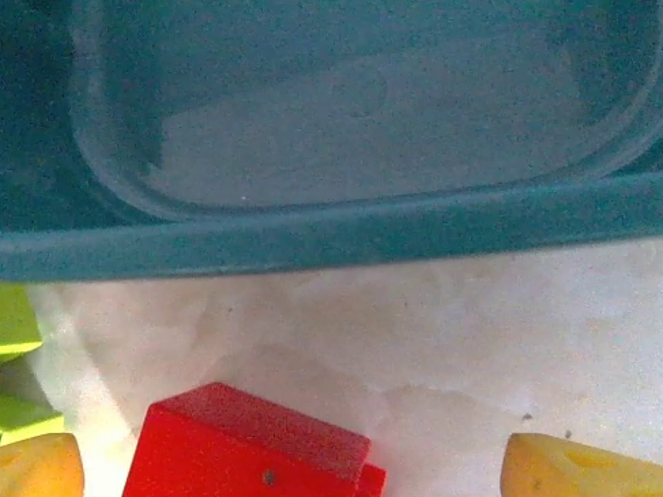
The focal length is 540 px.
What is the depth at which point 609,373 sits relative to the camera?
110 mm

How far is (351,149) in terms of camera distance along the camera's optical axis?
0.390ft

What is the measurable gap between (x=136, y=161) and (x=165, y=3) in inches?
1.63

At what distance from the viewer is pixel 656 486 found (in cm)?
7.4

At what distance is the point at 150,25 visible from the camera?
5.10 inches

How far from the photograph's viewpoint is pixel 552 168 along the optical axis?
0.367 feet

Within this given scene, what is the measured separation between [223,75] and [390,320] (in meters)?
0.069

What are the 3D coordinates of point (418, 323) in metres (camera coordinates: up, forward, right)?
(-0.016, 0.117, 0.019)

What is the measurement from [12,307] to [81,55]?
6.1cm

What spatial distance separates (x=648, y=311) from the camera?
0.110 metres

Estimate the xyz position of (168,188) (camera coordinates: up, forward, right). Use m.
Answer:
(0.014, 0.122, -0.038)

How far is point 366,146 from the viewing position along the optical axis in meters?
0.119

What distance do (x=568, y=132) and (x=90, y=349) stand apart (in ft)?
0.389

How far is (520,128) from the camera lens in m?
0.114

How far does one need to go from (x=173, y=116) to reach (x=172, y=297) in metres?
0.043

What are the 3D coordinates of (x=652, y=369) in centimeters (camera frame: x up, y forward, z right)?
(-2.4, 10.9, 6.3)

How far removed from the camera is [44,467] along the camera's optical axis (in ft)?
0.248

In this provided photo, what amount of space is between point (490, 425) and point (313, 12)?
9.9 cm
